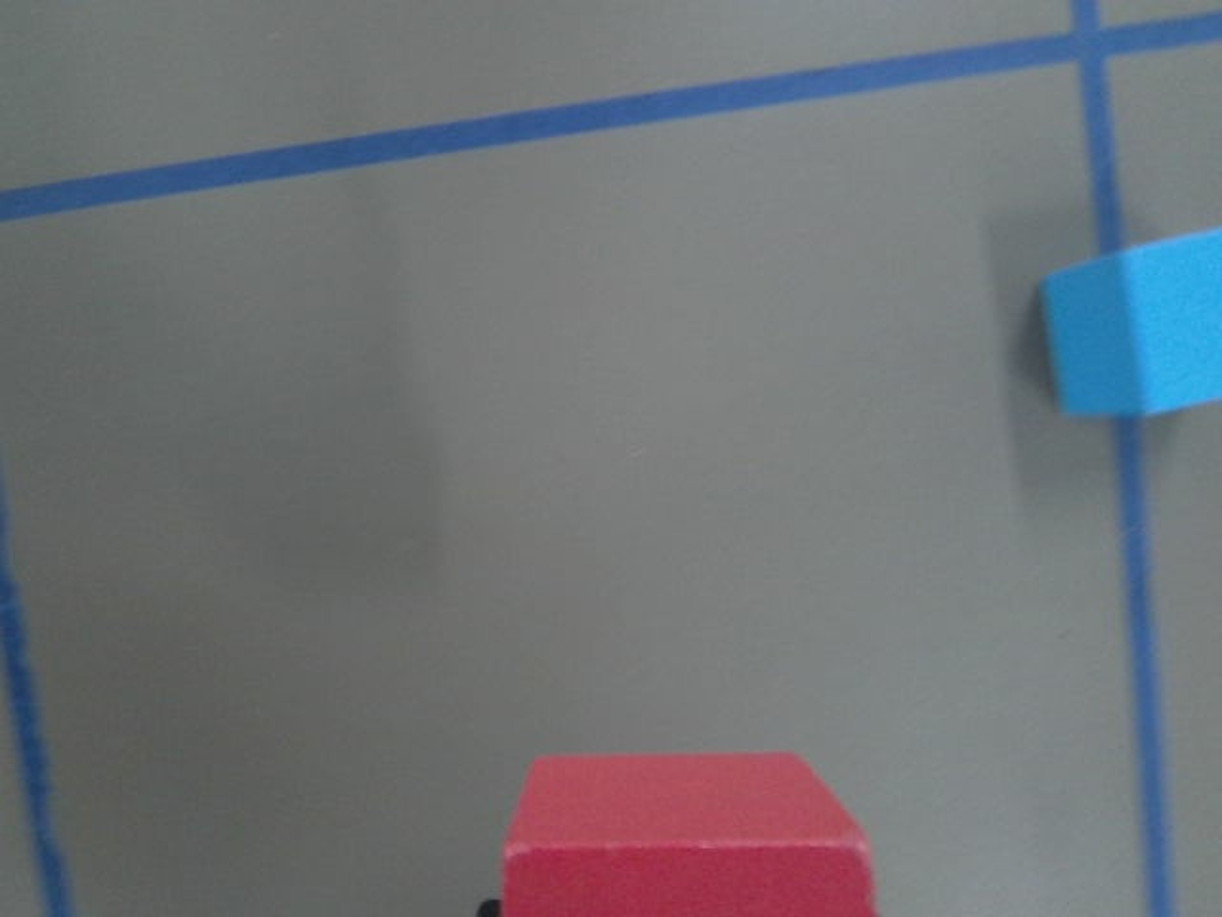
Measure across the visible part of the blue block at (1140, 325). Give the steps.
Real size ≈ 5.1 cm
Edges: (1129, 248), (1154, 412)
Size in the image = sqrt((1154 - 1129)^2 + (412 - 248)^2) = 166 px
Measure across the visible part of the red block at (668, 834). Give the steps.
Real size ≈ 5.0 cm
Edges: (510, 834), (863, 834)
Size in the image = 863 - 510 = 353 px
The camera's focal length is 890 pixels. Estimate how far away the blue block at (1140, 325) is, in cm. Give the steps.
Depth = focal length * real size / size in the image = 890 * 5.1 / 166 = 27.3 cm
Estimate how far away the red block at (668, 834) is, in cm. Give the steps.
Depth = focal length * real size / size in the image = 890 * 5.0 / 353 = 12.6 cm
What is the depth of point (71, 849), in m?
0.315
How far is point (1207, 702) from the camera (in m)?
0.324
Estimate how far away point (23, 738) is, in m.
0.312
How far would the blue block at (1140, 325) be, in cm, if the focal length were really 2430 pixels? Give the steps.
Depth = focal length * real size / size in the image = 2430 * 5.1 / 166 = 74.7 cm
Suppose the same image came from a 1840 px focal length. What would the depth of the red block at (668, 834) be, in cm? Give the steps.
Depth = focal length * real size / size in the image = 1840 * 5.0 / 353 = 26.1 cm
